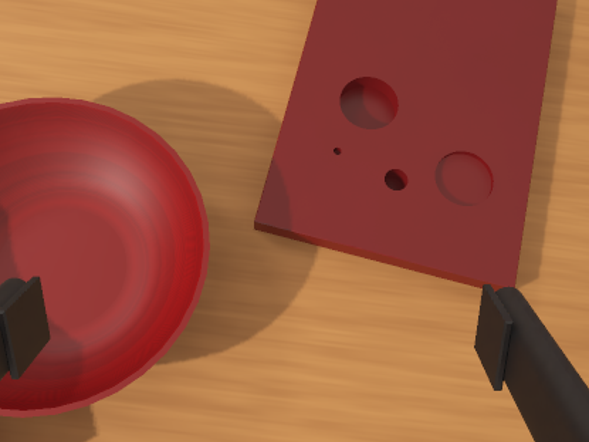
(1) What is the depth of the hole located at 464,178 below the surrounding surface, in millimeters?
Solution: About 3 mm.
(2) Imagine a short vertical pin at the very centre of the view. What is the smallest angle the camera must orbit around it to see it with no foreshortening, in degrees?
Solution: About 68°.
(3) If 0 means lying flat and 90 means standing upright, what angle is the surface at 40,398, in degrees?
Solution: About 58°.
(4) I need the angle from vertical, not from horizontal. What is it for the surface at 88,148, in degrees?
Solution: About 43°.
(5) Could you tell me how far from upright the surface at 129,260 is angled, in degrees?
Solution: About 87°.
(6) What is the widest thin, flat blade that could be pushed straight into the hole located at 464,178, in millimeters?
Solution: About 34 mm.
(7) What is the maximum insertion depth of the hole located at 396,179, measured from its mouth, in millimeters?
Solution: About 12 mm.
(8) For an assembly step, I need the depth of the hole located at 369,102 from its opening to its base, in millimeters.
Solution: About 10 mm.
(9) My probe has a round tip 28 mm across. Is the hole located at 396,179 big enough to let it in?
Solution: Nope.
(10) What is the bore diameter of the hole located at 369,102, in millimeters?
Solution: About 35 mm.
